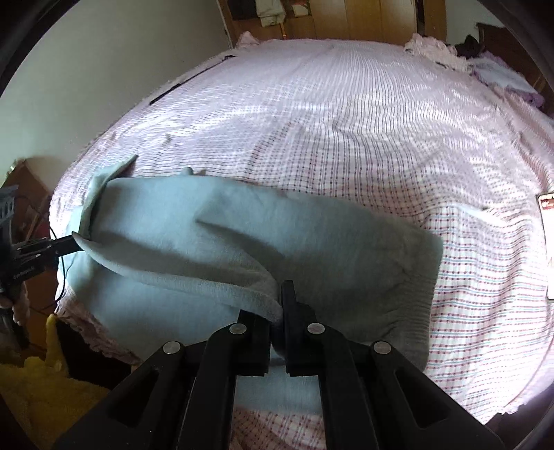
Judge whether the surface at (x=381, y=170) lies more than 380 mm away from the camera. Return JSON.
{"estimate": false}
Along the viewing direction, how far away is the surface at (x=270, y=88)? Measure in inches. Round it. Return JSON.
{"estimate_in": 15}
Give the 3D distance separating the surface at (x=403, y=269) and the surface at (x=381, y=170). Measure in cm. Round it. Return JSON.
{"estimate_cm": 11}
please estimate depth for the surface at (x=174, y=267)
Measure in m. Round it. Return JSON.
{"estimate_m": 0.15}
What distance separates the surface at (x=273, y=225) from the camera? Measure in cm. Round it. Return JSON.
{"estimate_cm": 16}
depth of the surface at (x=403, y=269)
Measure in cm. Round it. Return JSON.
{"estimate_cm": 13}
